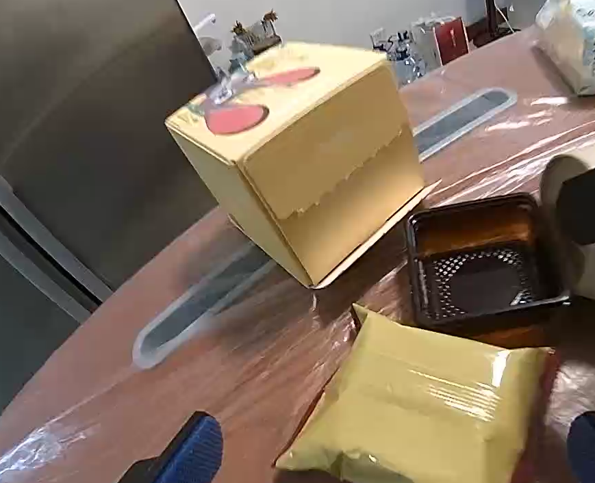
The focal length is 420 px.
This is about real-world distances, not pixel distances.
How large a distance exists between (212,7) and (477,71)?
135.0 centimetres

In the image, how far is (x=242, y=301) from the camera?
199 mm

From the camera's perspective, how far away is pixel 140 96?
27.60 inches

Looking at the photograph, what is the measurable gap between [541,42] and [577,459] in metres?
0.29

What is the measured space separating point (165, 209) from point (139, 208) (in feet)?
0.19

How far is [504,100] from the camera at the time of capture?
0.750 ft

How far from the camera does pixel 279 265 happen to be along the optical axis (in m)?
0.20

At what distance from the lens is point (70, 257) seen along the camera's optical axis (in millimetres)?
708

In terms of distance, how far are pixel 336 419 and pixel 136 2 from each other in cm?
75.6

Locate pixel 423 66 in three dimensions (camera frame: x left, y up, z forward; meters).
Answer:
(-0.529, 0.818, 1.754)

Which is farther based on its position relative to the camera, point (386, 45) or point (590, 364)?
point (386, 45)

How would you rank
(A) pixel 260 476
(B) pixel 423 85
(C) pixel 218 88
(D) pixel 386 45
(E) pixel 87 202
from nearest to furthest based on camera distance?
(A) pixel 260 476, (C) pixel 218 88, (B) pixel 423 85, (E) pixel 87 202, (D) pixel 386 45

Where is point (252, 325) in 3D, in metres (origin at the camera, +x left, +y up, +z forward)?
(0.021, -0.037, 0.187)

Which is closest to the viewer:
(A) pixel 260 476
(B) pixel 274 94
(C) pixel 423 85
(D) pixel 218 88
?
(A) pixel 260 476

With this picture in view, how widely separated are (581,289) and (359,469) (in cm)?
9.1

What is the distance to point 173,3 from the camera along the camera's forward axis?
66.0 centimetres

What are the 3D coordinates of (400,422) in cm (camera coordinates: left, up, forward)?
(-2.8, -5.0, 10.7)

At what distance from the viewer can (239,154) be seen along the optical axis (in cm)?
13.8

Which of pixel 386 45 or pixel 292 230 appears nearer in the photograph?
pixel 292 230

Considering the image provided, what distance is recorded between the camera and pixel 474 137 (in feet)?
0.70

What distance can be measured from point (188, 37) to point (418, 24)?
1.47 m

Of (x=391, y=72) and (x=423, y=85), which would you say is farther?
(x=423, y=85)

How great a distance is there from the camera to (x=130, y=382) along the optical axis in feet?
0.65
